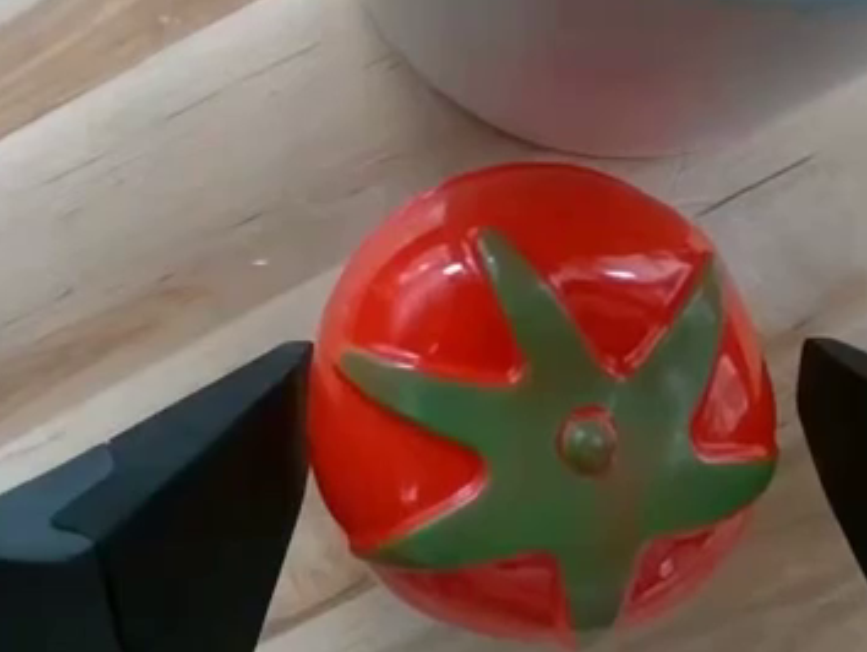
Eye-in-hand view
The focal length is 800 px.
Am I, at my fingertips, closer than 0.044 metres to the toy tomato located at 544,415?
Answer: yes
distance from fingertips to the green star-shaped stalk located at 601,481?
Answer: 1.3 inches
